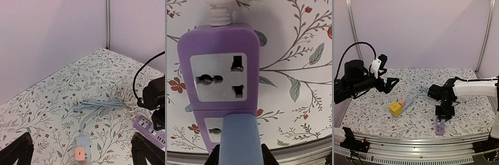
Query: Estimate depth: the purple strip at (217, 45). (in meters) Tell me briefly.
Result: Somewhere near 0.068 m.
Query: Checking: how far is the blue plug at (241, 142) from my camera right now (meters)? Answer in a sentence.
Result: The depth is 0.076 m.
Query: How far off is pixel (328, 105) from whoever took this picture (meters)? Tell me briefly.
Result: Maybe 0.142 m.
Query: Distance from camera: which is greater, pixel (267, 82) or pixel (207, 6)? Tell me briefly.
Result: Looks like pixel (267, 82).
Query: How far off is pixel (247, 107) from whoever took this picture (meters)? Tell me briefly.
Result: Looks like 0.094 m.
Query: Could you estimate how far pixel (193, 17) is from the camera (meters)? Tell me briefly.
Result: About 0.084 m from the camera.
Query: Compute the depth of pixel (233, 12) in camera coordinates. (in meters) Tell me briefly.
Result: Around 0.086 m.
